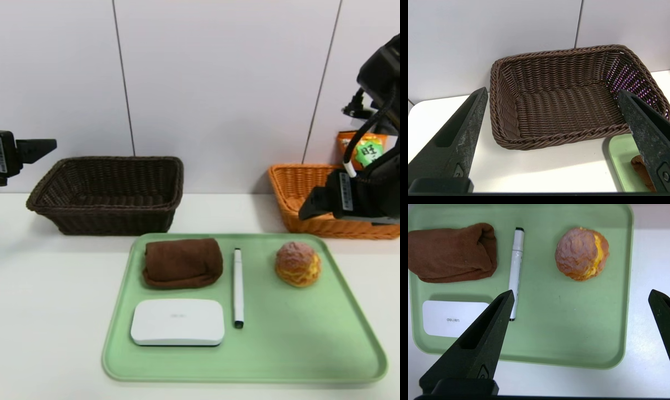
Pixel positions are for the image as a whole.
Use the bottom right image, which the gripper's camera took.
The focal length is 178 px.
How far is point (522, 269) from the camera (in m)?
0.295
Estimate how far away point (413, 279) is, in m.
0.322
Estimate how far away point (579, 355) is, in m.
0.297
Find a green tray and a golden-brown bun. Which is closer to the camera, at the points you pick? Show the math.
Green tray: pixel (580, 334), depth ~ 29.3 cm
Golden-brown bun: pixel (582, 253), depth ~ 22.4 cm
Depths: 22.4 < 29.3
Closer to the camera: golden-brown bun
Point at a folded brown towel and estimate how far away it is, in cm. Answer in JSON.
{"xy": [449, 252], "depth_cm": 24.0}
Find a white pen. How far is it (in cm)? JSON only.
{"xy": [516, 266], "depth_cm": 28.3}
